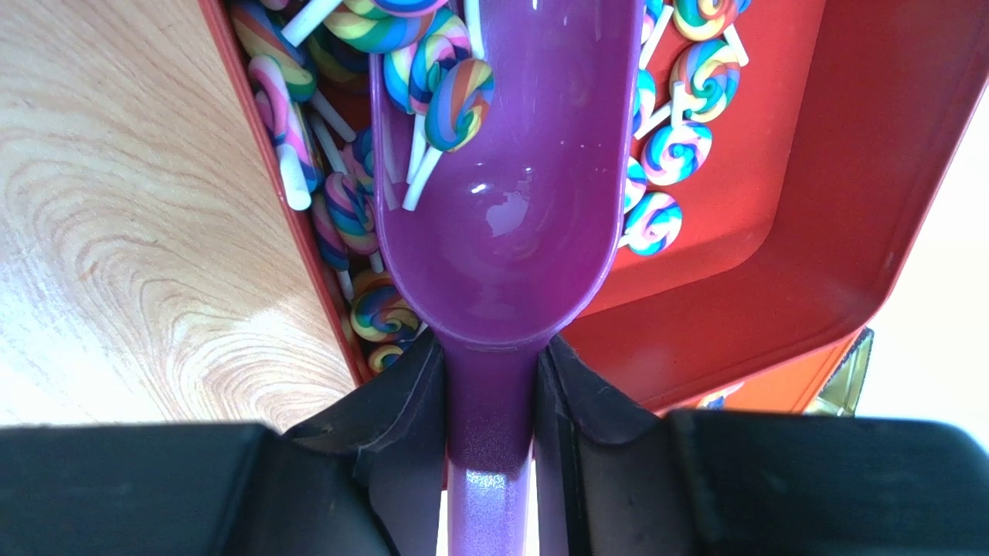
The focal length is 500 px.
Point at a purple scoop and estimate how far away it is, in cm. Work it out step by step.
Pixel: (499, 253)
Edge pixels: (387, 265), (602, 281)
Size in the image = √((602 - 387)² + (281 - 265)²) = 216 px
Real size ≈ 4.7 cm
Distance = focal length · real size / size in the image = 500 · 4.7 / 216 = 10.9 cm
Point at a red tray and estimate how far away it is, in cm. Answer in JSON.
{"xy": [839, 128], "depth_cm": 18.1}
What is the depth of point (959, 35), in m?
0.140
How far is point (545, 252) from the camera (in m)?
0.115
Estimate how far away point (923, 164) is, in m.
0.158
